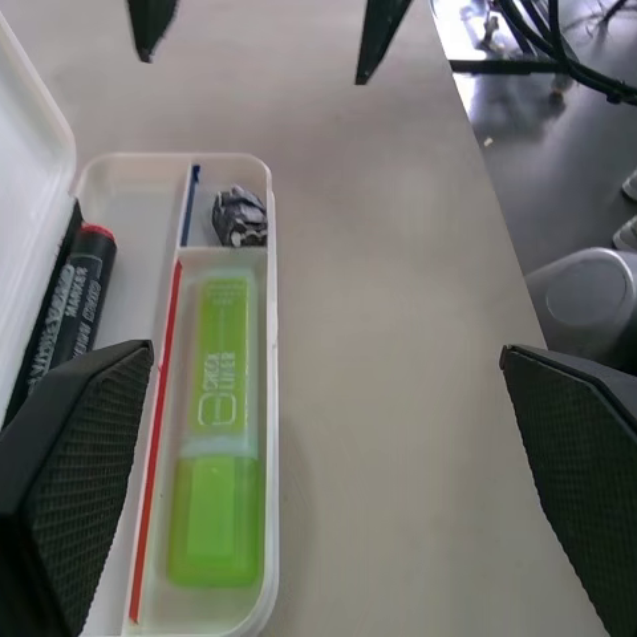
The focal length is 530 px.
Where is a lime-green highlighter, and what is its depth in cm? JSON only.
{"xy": [215, 524], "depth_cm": 14.2}
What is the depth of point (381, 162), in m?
0.26
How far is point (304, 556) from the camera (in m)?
0.15
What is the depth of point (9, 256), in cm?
18.6
